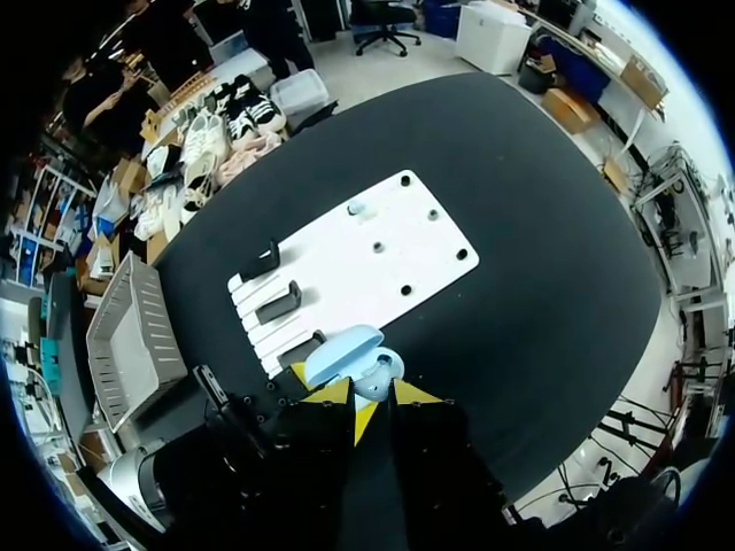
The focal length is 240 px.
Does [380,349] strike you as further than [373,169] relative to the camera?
No

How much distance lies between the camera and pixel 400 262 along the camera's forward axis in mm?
281

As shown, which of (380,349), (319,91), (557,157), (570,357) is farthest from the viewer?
(319,91)

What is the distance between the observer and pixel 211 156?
0.576 m

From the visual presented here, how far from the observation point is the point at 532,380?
25.0 centimetres

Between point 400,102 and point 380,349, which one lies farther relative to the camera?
point 400,102

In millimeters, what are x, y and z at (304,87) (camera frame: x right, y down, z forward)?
(-397, -1176, 1018)

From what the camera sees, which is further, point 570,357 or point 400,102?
point 400,102

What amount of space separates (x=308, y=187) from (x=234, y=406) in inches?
11.59

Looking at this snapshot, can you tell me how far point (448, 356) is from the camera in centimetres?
26.6

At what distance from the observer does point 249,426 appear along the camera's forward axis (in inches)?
4.75

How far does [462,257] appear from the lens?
0.886ft

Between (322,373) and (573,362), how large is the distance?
34.4 cm

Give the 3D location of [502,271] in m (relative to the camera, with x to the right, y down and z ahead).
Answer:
(0.165, -0.021, 0.276)

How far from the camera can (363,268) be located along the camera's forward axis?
283 millimetres

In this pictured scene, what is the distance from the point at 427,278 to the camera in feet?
0.902

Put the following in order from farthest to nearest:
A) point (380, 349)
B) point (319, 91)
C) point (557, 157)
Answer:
point (319, 91) > point (557, 157) > point (380, 349)

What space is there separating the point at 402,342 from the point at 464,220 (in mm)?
173

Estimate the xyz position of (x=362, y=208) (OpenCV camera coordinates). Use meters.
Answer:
(-0.013, -0.101, 0.295)

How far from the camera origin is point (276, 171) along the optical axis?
331 millimetres

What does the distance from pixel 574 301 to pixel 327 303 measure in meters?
0.344

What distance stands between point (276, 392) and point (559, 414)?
0.365m
